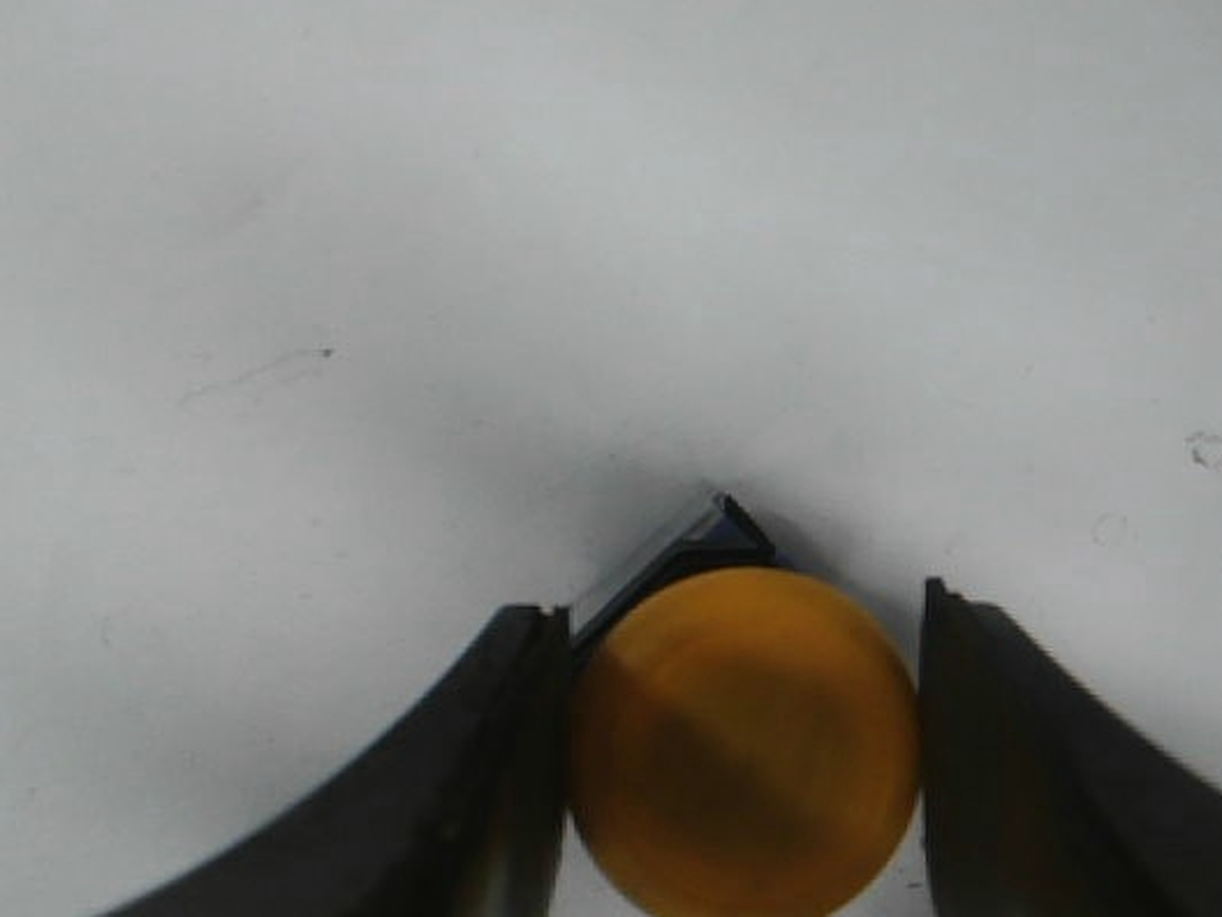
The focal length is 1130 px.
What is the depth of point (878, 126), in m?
0.197
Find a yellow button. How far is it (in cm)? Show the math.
Position in the image: (746, 716)
Opposite edges: (572, 752), (917, 752)
Size in the image = 917 - 572 = 345 px
Real size ≈ 3.6 cm
Depth = focal length · real size / size in the image = 1130 · 3.6 / 345 = 11.8 cm
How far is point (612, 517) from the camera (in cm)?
19.1
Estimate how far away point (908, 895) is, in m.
0.195
